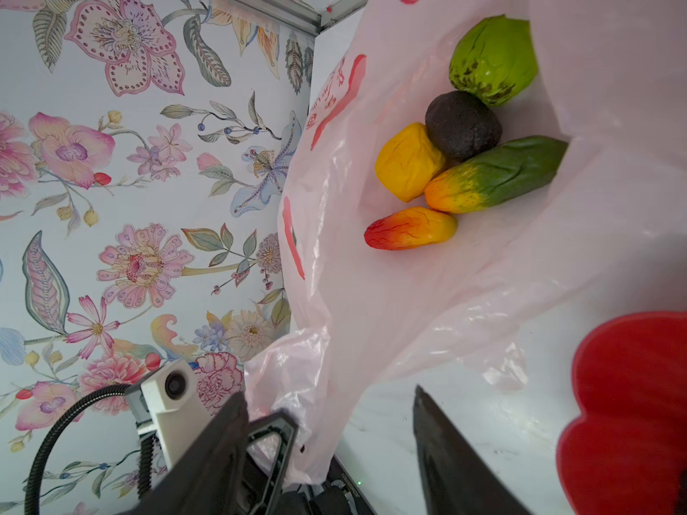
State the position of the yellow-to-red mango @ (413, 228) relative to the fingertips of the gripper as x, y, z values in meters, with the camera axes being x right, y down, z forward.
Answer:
(0.098, -0.067, 0.227)
